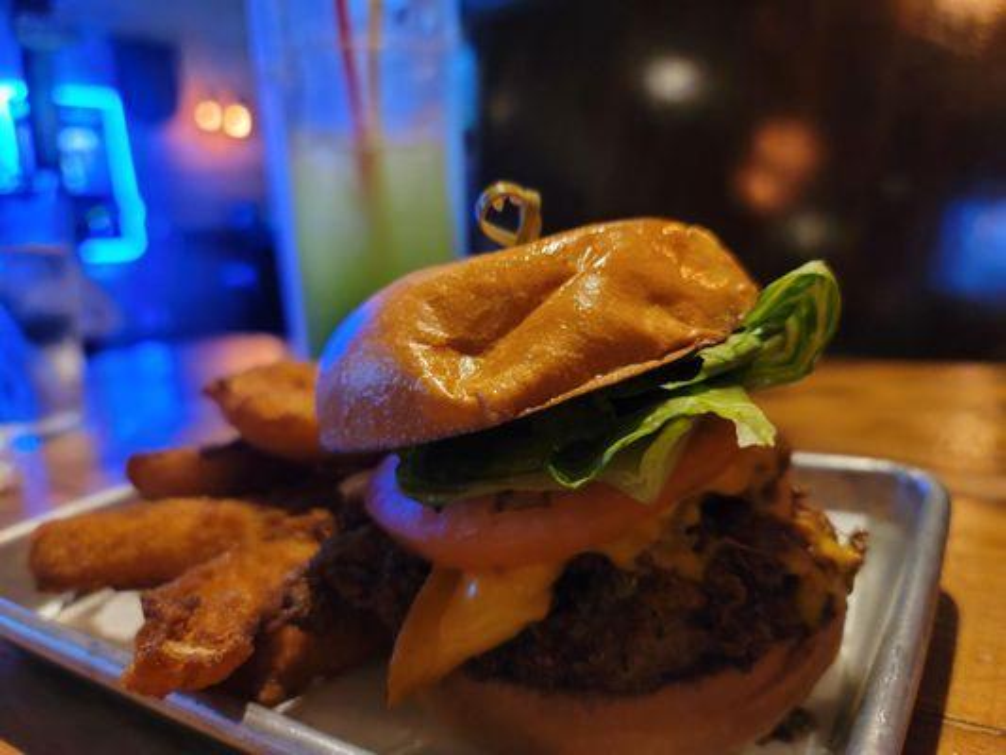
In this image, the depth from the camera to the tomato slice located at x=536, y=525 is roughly 28 cm.
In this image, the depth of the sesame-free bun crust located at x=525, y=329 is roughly 27 cm.
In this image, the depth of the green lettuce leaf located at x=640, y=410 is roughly 27 cm.
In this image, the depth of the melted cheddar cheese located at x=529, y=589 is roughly 28 cm.
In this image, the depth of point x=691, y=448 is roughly 28 cm.
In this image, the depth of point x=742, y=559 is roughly 28 cm.
